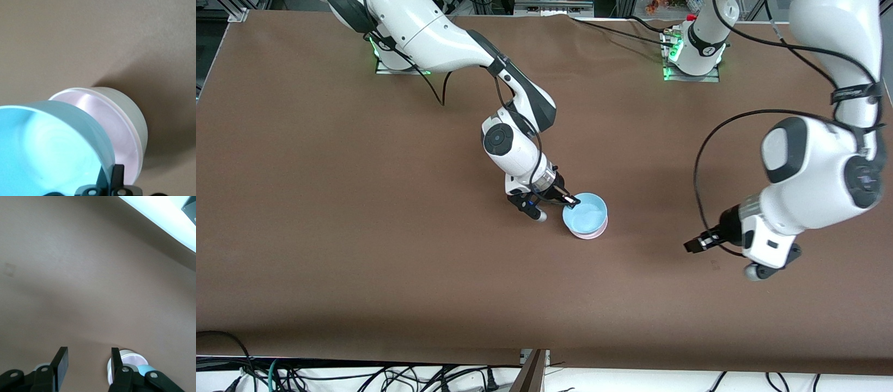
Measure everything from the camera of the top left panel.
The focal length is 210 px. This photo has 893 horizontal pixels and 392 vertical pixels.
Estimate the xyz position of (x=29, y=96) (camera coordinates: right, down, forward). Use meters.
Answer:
(-0.099, -0.003, 0.323)

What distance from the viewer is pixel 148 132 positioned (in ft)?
0.751

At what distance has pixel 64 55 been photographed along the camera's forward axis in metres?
0.264

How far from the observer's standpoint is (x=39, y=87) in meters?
0.305

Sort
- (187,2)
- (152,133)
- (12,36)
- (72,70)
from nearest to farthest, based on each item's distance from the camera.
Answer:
(187,2), (152,133), (72,70), (12,36)

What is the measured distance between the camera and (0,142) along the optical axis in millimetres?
182

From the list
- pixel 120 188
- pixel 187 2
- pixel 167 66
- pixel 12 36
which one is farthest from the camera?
pixel 12 36

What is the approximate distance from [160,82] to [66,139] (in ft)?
0.345

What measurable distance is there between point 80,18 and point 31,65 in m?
0.104

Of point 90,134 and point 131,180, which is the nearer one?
point 90,134

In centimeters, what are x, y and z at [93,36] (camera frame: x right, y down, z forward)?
(-0.4, -6.7, 23.3)

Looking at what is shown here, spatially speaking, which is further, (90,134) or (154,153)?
(154,153)

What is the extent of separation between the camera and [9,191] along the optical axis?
0.184 meters

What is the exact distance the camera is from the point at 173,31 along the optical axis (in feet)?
0.603

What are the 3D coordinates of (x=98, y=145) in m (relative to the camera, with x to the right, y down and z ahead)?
(0.001, 0.031, 0.140)

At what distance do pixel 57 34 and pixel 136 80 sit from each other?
0.367 feet

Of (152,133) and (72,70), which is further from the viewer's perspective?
(72,70)

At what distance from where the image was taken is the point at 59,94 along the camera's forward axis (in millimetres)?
221

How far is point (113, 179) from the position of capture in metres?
0.134

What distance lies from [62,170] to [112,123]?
66 millimetres

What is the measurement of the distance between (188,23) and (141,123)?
0.346 ft

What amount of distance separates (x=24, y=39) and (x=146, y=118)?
19.1 centimetres

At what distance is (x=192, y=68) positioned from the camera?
18.3 centimetres
